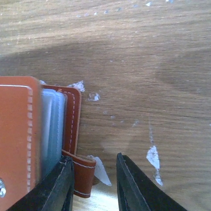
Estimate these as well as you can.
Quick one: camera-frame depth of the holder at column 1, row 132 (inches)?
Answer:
~2.9 in
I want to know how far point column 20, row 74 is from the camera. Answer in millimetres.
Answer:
~110 mm
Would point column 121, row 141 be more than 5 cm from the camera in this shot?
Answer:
yes
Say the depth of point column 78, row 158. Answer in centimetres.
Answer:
~9.1 cm
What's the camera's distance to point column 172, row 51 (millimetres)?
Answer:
~92 mm
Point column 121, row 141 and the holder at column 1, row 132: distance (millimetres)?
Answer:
~63 mm
